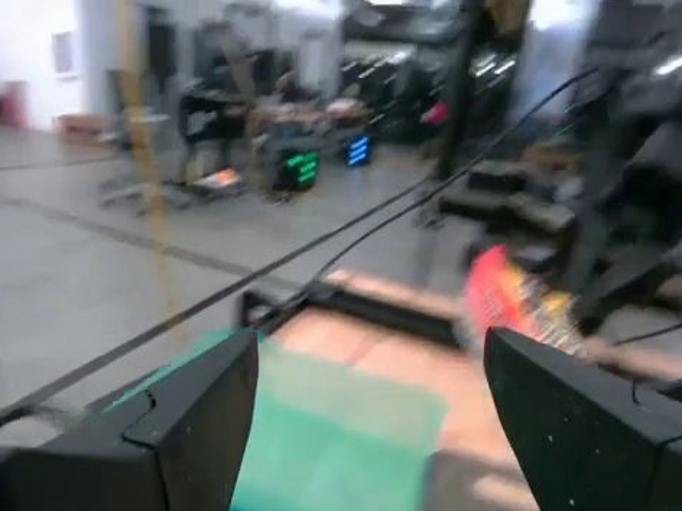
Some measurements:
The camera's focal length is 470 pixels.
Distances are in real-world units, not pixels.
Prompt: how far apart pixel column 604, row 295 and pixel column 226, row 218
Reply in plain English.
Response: About 3.89 m, straight-line.

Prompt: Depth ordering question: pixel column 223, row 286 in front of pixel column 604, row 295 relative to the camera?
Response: No.

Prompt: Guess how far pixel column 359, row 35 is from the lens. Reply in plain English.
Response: 5.49 m from the camera.

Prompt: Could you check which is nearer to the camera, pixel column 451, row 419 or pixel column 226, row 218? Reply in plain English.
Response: That would be pixel column 451, row 419.

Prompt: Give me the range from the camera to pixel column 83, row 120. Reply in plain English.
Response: Its depth is about 5.84 m.

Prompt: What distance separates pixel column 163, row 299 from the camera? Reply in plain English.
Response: Estimated at 2.55 m.

